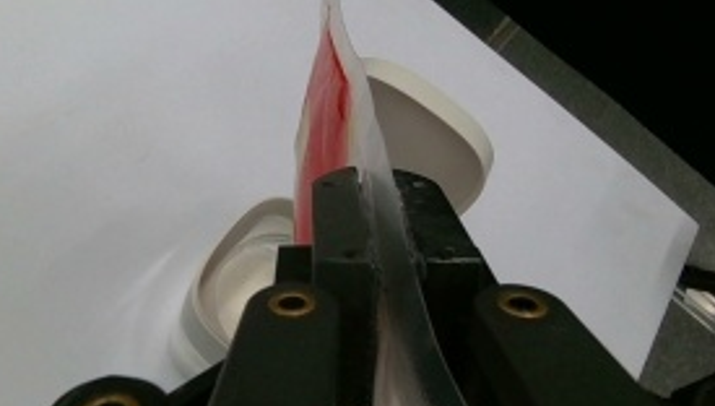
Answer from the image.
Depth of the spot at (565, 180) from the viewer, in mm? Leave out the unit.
456

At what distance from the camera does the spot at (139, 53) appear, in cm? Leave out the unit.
37.2

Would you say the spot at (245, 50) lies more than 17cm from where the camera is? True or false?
true

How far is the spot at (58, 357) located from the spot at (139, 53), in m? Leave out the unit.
0.204

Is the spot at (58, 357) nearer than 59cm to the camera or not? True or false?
true

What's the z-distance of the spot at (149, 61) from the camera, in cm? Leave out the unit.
37.2

